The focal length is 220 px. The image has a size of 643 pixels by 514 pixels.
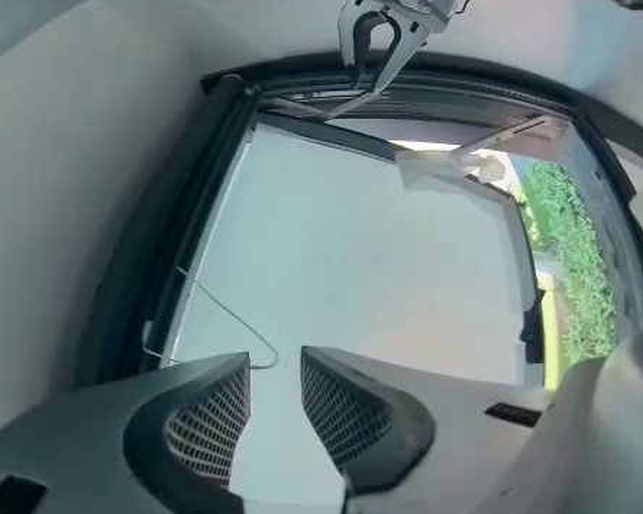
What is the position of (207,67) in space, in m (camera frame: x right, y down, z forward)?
(-0.238, -0.429, 0.346)

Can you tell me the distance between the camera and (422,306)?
0.396 meters

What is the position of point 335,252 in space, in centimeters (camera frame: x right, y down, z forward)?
(2.5, -0.8, 39.2)

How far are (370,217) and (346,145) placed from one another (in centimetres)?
18.7

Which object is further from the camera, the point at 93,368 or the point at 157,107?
the point at 157,107

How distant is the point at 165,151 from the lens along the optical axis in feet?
1.042

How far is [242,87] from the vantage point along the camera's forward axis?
1.148 ft

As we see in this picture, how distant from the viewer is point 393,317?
0.375 m

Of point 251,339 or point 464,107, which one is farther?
point 464,107

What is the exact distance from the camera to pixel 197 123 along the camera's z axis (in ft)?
0.929

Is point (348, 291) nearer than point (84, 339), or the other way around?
point (84, 339)

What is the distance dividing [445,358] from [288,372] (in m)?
0.281

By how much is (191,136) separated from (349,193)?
31.6cm

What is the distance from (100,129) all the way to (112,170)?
6.4cm

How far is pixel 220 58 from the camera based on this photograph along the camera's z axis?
330 millimetres

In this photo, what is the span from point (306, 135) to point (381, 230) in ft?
0.893

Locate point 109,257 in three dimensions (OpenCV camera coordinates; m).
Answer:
(-0.311, 0.006, 0.234)

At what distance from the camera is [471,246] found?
478 millimetres

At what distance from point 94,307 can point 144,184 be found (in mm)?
225

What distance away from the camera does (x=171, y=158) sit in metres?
0.249

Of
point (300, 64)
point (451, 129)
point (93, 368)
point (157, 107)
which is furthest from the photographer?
point (451, 129)

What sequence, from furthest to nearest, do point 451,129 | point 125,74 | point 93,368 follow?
1. point 451,129
2. point 125,74
3. point 93,368

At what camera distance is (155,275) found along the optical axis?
0.204 metres
